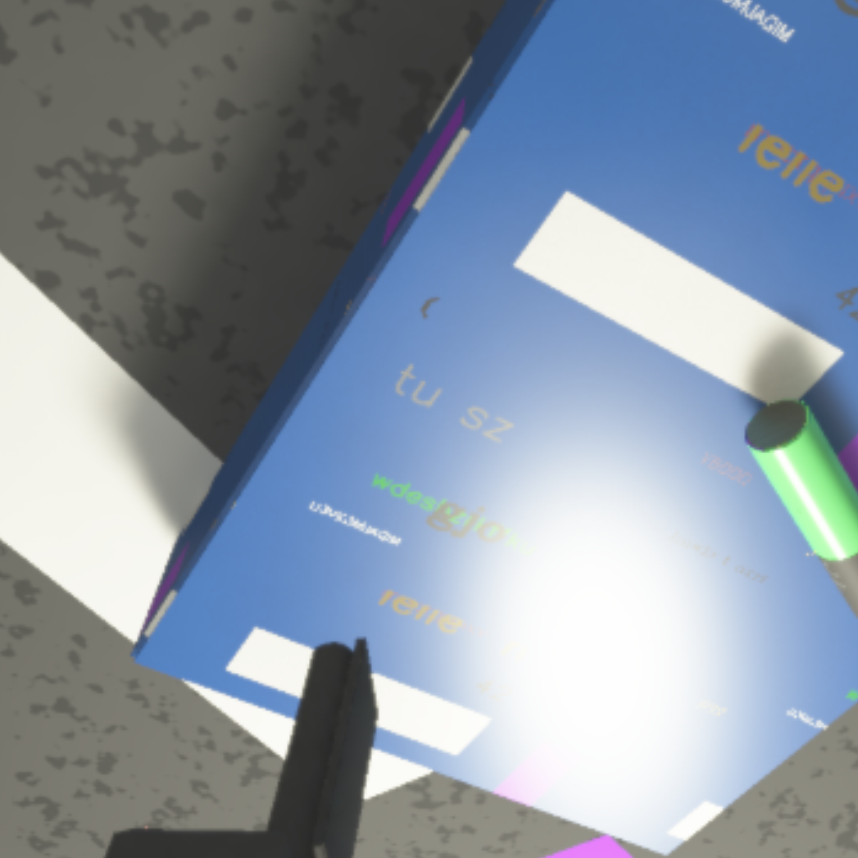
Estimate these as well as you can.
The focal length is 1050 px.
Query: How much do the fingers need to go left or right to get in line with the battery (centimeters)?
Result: Should be 2.8 cm to the right.
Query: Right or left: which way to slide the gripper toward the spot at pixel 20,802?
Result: The spot at pixel 20,802? left.
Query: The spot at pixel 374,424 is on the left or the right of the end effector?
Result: Left, no doubt.
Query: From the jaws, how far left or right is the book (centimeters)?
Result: Roughly 0.8 cm to the right for the book.
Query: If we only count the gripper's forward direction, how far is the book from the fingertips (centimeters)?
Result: 5.2 cm forward.
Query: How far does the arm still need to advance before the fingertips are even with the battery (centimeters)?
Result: The battery: 4.2 cm.
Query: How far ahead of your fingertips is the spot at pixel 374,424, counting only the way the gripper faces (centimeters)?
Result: Looks like 5.0 cm.
